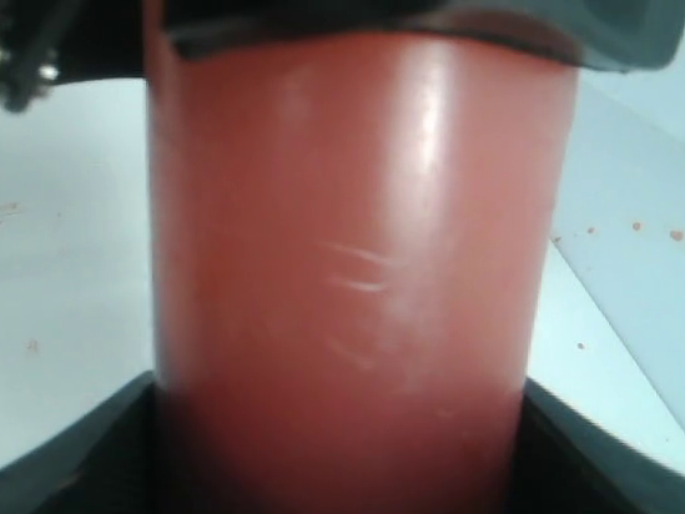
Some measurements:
Which direction, up or down in its own view, must the hand go to point right at the bottle at (347, 313)?
(a) down (b) up
b
Guess how far the bottle at (347, 313) is from the lens.
(a) 3.1 inches (b) 5.0 inches (c) 8.2 inches
a
